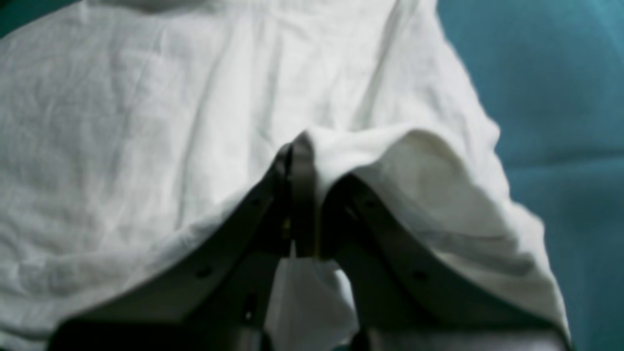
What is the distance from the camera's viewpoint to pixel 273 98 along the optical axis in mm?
245

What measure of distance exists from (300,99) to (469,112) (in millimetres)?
141

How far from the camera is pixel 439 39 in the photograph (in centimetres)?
24.3

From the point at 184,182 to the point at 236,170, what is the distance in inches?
1.86

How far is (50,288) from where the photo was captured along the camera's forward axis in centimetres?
20.9

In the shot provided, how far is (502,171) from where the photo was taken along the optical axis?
20.0cm

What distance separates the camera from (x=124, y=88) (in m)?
0.283

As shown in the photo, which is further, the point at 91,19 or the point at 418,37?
the point at 91,19

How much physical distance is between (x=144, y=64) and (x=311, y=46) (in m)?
0.185

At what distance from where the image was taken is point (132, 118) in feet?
0.872

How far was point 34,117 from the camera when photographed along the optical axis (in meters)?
0.285

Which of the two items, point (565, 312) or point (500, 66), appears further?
point (500, 66)

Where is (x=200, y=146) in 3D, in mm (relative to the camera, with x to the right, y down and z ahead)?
(-100, -26, 238)

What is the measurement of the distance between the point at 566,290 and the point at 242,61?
31.5cm

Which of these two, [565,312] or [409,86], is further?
[409,86]

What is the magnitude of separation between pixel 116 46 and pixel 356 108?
0.293m

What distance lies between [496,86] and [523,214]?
0.111 metres

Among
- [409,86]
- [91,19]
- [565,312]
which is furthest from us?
[91,19]

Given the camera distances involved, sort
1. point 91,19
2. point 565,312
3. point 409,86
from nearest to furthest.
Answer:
1. point 565,312
2. point 409,86
3. point 91,19

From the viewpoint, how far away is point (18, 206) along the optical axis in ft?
0.809

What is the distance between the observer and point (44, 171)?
0.855 ft

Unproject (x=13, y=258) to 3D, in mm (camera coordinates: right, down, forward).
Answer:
(-256, 71, 224)

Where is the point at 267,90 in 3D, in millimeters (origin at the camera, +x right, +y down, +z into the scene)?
(-42, -79, 249)
